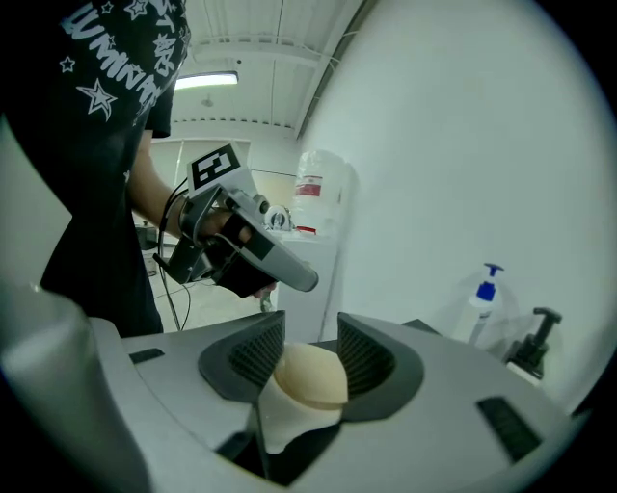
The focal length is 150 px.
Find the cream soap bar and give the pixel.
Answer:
[312, 377]

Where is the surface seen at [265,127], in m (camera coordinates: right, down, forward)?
(-1.064, -2.855, 2.909)

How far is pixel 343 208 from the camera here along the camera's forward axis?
74.8 centimetres

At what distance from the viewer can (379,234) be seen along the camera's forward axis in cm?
47.6

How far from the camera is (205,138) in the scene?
255.8 cm

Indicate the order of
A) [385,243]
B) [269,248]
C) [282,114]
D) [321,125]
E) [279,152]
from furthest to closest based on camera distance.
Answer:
[279,152] > [282,114] > [321,125] > [385,243] > [269,248]

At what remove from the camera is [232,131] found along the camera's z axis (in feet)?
8.99

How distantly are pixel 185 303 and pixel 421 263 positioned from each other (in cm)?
202.3

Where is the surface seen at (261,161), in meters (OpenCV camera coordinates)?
(-1.101, -1.931, 3.020)

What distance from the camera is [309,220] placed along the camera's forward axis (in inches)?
29.38

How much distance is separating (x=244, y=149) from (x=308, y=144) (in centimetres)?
192.6

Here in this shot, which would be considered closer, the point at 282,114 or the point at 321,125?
the point at 321,125

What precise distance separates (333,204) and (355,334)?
2.315ft

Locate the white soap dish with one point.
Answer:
(278, 424)

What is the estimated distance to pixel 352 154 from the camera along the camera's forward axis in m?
0.70

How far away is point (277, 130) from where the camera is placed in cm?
298.8

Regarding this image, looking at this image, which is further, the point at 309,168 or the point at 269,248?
the point at 309,168

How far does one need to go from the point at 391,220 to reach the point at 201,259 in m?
0.48

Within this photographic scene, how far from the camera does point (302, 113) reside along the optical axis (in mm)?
2130
